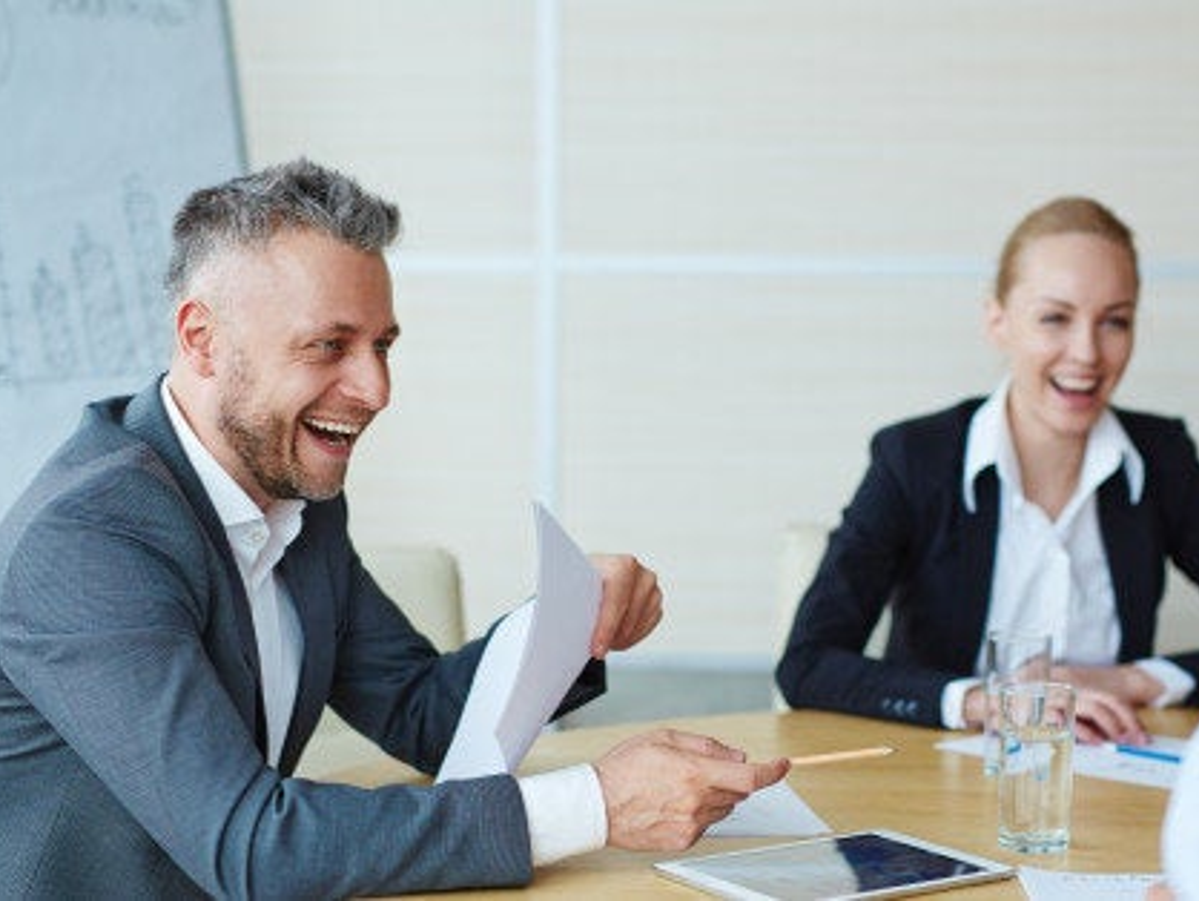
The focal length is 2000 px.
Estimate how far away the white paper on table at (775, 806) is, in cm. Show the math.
Opposite edges: (706, 831), (830, 829)
True span parallel to the image plane ≈ 11.4 cm
Span in pixels = √((830 − 706)² + (831 − 829)²) = 124 px
Distance = focal length × true span ÷ span in pixels = 2000 × 11.4 ÷ 124 = 183.9 cm
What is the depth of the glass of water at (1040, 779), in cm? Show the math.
Opposite edges: (1040, 681), (1032, 855)
True span parallel to the image plane ≈ 15.6 cm
Span in pixels = √((1040 − 1032)² + (855 − 681)²) = 174 px
Distance = focal length × true span ÷ span in pixels = 2000 × 15.6 ÷ 174 = 179.3 cm
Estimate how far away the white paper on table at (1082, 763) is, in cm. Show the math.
Opposite edges: (936, 747), (1177, 750)
True span parallel to the image plane ≈ 25.7 cm
Span in pixels = √((1177 − 936)² + (750 − 747)²) = 241 px
Distance = focal length × true span ÷ span in pixels = 2000 × 25.7 ÷ 241 = 213.3 cm
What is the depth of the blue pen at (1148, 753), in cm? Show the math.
Opposite edges: (1114, 747), (1182, 759)
True span parallel to the image plane ≈ 7.5 cm
Span in pixels = √((1182 − 1114)² + (759 − 747)²) = 69 px
Distance = focal length × true span ÷ span in pixels = 2000 × 7.5 ÷ 69 = 217.4 cm
